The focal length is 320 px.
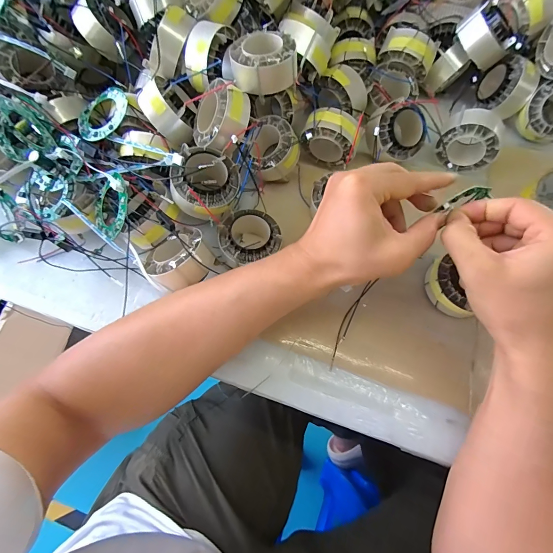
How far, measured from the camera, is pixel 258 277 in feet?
0.863

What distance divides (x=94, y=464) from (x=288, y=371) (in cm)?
59.2

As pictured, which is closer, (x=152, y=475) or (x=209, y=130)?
(x=209, y=130)

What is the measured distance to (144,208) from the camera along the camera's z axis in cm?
32.3

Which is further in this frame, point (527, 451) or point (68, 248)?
point (68, 248)

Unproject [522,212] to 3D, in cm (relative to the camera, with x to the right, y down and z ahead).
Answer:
(18.2, -4.7, 24.0)

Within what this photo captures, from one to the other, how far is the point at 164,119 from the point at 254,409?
39.3 centimetres

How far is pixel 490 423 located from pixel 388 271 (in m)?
0.144

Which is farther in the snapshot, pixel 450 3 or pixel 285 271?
pixel 450 3

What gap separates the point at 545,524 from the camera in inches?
8.88

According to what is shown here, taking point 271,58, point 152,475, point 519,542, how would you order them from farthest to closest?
point 152,475 → point 271,58 → point 519,542

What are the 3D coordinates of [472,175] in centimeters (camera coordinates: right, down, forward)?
(24.4, -12.5, 40.4)

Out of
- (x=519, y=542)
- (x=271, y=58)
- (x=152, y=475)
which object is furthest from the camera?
(x=152, y=475)

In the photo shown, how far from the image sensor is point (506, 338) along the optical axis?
0.777ft

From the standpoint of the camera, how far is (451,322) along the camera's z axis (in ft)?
1.090

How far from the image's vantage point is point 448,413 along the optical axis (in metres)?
0.302

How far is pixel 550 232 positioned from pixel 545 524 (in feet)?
0.663

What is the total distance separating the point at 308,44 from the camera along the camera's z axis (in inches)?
13.48

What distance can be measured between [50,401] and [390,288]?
0.318m

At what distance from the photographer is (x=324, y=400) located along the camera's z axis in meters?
0.312

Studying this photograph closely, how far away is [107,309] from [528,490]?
1.279 ft

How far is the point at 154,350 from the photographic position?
0.861 feet

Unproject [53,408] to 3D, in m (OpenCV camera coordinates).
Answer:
(-0.165, 0.097, 0.240)
